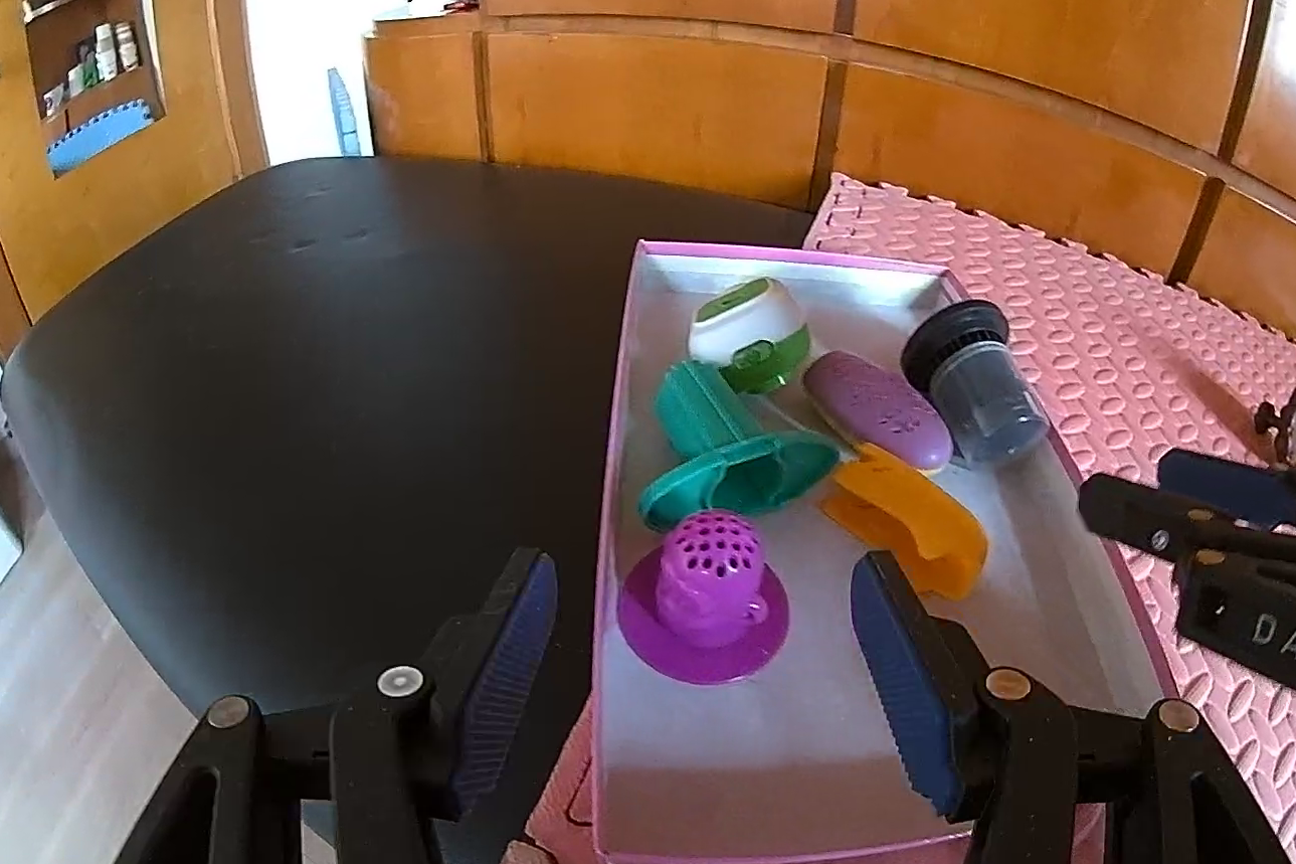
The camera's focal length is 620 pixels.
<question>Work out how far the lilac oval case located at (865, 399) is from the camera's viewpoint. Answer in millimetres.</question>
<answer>Roughly 254 mm.</answer>
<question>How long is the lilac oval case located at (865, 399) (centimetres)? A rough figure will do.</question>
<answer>7 cm or so.</answer>
